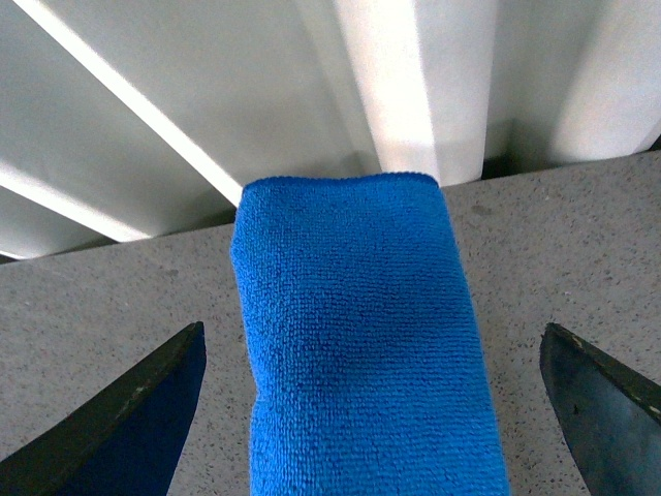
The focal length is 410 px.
Query: How far into the scene is point (247,168), counting from the camera?
Result: 0.314 m.
Query: What's the distance to point (544,316) from the camera position?
Result: 0.284 m.
Query: What's the 3D distance point (596,331) to point (544,316)?
Result: 0.032 m.
Query: Give an estimate of the distance between point (231,323) and point (247,168).
Result: 0.130 m.
Query: how far away is point (451,348) from the camera in this shot
Result: 0.167 m.
